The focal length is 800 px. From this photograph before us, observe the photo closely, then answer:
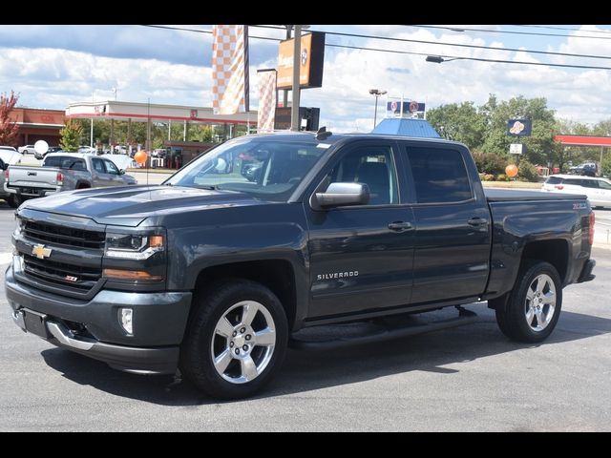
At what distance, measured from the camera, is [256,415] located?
5.45m

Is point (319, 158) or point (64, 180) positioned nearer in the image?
point (319, 158)

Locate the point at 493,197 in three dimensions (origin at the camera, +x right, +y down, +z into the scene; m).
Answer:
(1.81, -0.30, 7.78)

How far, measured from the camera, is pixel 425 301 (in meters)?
7.06

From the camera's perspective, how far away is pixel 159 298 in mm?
5277

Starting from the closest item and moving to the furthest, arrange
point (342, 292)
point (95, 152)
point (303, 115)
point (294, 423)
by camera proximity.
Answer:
point (294, 423) < point (342, 292) < point (303, 115) < point (95, 152)

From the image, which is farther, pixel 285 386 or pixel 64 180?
pixel 64 180

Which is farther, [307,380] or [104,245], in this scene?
[307,380]

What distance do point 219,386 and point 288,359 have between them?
1.56m

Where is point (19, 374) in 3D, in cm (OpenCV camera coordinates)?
(-217, 111, 611)

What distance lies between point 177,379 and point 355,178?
2170mm

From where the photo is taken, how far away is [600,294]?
38.4ft

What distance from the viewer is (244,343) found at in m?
5.80

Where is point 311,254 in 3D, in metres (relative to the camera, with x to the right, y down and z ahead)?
(0.05, 0.19, 6.06)

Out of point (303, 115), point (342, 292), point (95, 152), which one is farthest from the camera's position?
point (95, 152)

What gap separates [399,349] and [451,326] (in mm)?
615

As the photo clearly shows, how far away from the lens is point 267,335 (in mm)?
5871

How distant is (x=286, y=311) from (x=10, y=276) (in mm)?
2126

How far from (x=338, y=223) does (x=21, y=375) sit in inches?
105

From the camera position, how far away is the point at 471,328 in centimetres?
893

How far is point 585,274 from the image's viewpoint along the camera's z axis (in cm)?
878

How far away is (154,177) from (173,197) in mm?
38037

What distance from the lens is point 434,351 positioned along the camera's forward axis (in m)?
7.71
